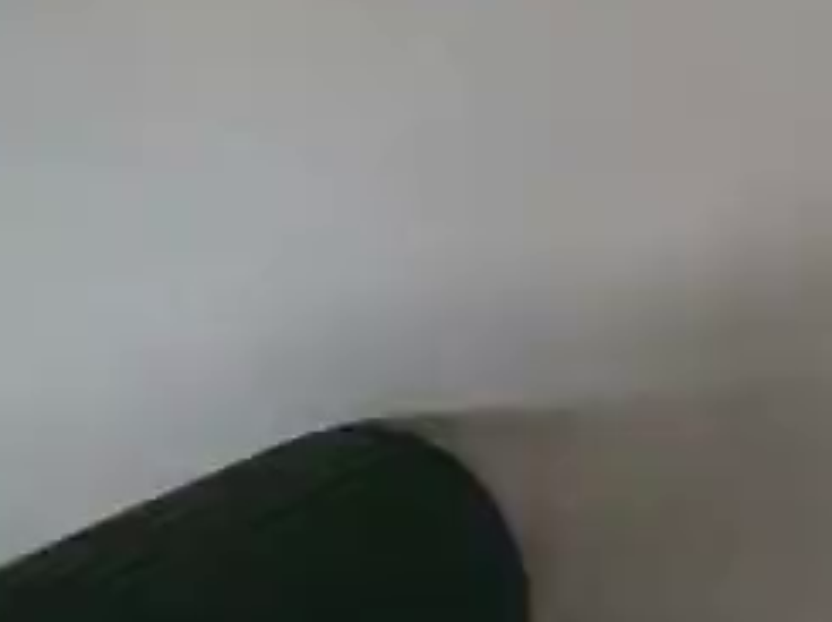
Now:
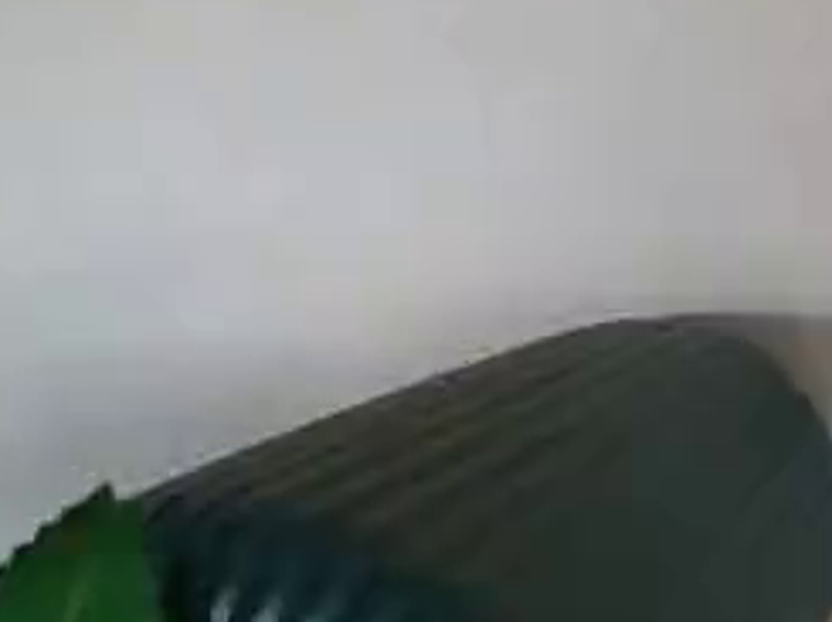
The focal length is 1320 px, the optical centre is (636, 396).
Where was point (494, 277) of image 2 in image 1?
[214, 427]
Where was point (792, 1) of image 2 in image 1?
[422, 175]
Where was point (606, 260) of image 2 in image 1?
[304, 405]
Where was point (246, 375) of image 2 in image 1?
[18, 531]
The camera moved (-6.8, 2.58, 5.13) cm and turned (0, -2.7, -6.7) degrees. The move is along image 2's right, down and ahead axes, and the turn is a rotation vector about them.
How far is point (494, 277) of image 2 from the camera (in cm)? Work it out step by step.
In image 1: (214, 427)
Lens distortion: small
With the camera's turn undone = (214, 427) rotated by (0, 2.7, 6.7) degrees = (281, 381)
Parallax in x = 281 - 494 = -213 px
Pixels from centre = 281 - 636 = -355 px
Depth = (focal length * move right - pixels from centre * move ahead) / parallax = (1320 * (-6.8) - (-355) * 5.13) / (-213) = (-8976 - (-1821.15)) / (-213) = -7154.85 / (-213) = 33.6 cm
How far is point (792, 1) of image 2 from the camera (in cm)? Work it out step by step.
In image 1: (422, 175)
Lens distortion: small
With the camera's turn undone = (422, 175) rotated by (0, 2.7, 6.7) degrees = (512, 157)
Parallax in x = 512 - 792 = -280 px
Pixels from centre = 512 - 636 = -124 px
Depth = (focal length * move right - pixels from centre * move ahead) / parallax = (1320 * (-6.8) - (-124) * 5.13) / (-280) = (-8976 - (-636.12)) / (-280) = -8339.88 / (-280) = 29.8 cm
